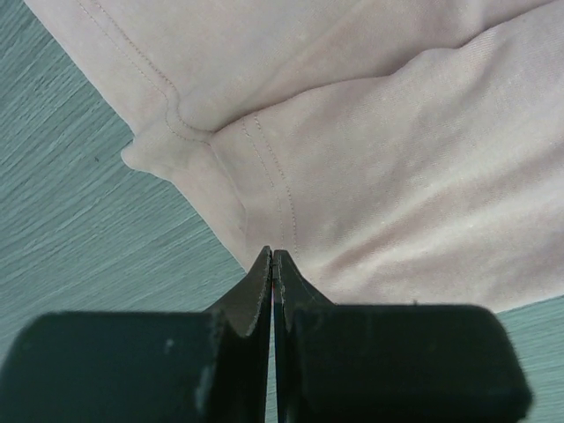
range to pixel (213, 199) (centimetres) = 18.4
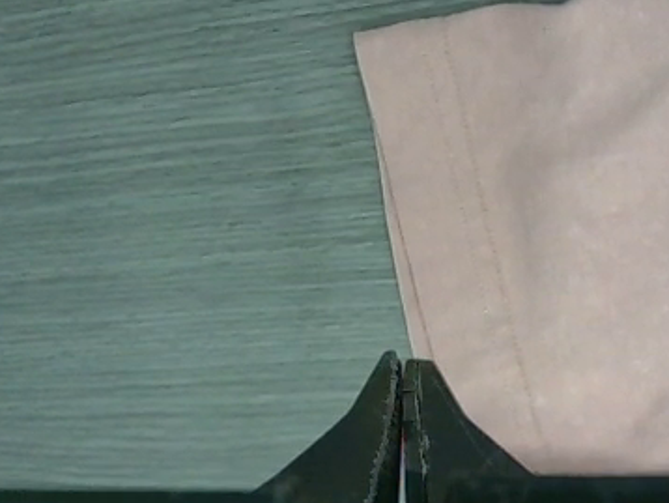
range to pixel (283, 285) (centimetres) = 23.8
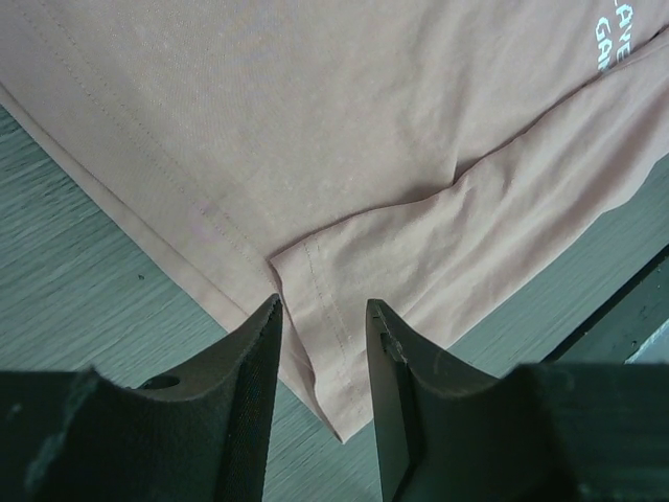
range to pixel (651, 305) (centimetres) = 46.9
